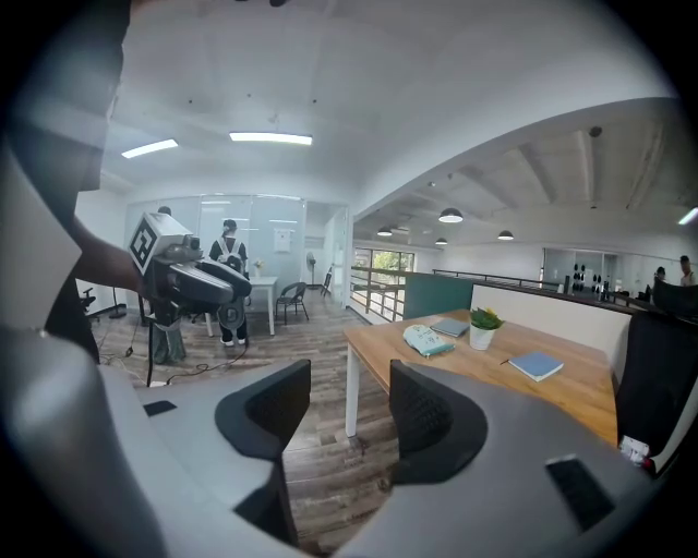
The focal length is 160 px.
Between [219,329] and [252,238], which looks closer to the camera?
[219,329]

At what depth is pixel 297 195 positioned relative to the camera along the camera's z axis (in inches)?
118.66

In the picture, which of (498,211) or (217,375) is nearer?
(217,375)

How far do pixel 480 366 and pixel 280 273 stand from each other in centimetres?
325.6

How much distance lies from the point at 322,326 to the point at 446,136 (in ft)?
9.88

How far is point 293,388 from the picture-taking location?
0.252ft

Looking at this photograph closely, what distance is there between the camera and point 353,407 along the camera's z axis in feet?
2.58

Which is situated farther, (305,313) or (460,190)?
(460,190)

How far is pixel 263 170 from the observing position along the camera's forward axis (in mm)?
2724

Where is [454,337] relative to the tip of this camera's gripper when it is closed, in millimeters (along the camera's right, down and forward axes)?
(493, 223, 573)

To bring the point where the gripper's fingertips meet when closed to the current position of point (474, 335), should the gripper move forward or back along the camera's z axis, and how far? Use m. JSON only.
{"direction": "forward", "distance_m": 0.449}

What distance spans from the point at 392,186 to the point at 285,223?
211.4 centimetres

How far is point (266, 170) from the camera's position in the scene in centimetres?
274.0

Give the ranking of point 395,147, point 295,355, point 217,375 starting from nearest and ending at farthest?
1. point 217,375
2. point 295,355
3. point 395,147

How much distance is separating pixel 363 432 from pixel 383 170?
3219 millimetres

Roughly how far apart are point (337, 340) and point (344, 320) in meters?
0.74

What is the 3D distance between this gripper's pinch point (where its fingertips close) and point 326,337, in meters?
2.34

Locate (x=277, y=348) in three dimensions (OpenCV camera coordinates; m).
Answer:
(-0.906, 0.862, 1.864)

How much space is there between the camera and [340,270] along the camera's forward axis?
12.158ft

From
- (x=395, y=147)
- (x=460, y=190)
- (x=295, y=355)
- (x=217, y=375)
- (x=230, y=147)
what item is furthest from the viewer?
(x=460, y=190)

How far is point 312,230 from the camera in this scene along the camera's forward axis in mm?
3686

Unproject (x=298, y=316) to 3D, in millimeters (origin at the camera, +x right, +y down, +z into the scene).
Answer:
(-982, 711, 2976)

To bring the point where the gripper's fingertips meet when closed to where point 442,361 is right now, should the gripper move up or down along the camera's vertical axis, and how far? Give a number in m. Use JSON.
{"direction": "down", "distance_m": 0.238}

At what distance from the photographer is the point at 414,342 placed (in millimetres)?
600

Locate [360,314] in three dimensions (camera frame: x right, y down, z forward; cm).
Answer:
(18.8, 69.4, 315.7)

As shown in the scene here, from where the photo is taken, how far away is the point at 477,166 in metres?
2.49

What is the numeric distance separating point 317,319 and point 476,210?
535.5 centimetres
